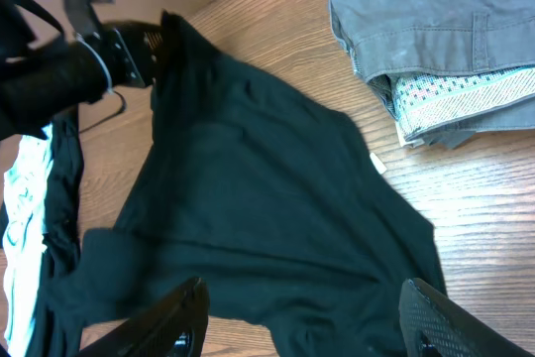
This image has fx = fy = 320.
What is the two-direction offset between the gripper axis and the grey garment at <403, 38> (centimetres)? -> 8 cm right, 7 cm up.
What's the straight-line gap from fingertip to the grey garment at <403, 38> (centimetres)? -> About 23 cm.
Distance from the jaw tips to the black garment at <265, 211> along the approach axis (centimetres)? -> About 30 cm.
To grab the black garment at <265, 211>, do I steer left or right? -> Left.
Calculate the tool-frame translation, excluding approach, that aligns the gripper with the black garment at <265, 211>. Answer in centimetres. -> 5 cm left, 15 cm down.
